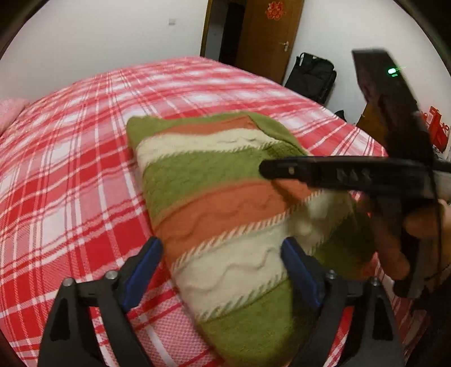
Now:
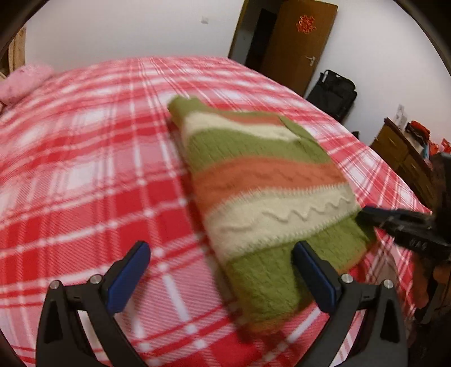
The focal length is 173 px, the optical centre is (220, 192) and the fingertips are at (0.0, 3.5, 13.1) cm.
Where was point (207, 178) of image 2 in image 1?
[166, 226]
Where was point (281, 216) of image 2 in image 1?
[255, 261]
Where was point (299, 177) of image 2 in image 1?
[274, 200]
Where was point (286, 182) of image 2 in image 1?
[258, 212]
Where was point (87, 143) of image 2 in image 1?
[56, 184]
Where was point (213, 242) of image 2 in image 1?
[183, 300]
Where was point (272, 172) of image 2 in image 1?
[240, 204]
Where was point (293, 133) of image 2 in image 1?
[266, 135]
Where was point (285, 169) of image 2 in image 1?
[256, 193]
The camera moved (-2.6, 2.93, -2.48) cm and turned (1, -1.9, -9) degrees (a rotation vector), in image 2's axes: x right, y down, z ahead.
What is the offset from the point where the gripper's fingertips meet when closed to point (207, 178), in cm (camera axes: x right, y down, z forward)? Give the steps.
Match in image 1: (166, 226)
Lens distortion: small
With the camera's turn undone = (166, 226) rotated by (-1, 1.9, 9) degrees = (167, 220)
Disparity in y = 220 - 178 = 42 px
Pixels from centre = 220 - 192 = 28 px
Depth = (focal length * move down - pixels from centre * move ahead) / disparity = (173 * 2.93 - 28 * (-2.48)) / 42 = (506.89 - (-69.44)) / 42 = 576.33 / 42 = 13.7 cm
Right of the camera = (x - centre x) * depth / focal length = (207 - 220) * 13.7 / 173 = -1.0 cm
Down from the camera = (y - centre y) * depth / focal length = (178 - 192) * 13.7 / 173 = -1.1 cm
From the fingertips = (right, down, depth) - fingertips = (-1.0, -1.1, 13.7) - (0.0, 3.5, 13.1) = (-1.0, -4.6, 0.6) cm
Would the fingertips close on that exact spot? no
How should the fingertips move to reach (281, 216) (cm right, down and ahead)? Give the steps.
Match in image 1: (255, 261)
Lens distortion: small
With the camera's turn undone = (255, 261) rotated by (-1, 1.9, 9) degrees = (250, 270)
Disparity in y = 270 - 216 = 54 px
Pixels from centre = 270 - 192 = 78 px
Depth = (focal length * move down - pixels from centre * move ahead) / disparity = (173 * 2.93 - 78 * (-2.48)) / 54 = (506.89 - (-193.44)) / 54 = 700.33 / 54 = 13.0 cm
Right of the camera: about 4.9 cm
Down from the camera: about 1.9 cm
From the fingertips = (right, down, depth) - fingertips = (4.9, 1.9, 13.0) - (0.0, 3.5, 13.1) = (4.9, -1.6, -0.1) cm
Would the fingertips close on that exact spot? maybe
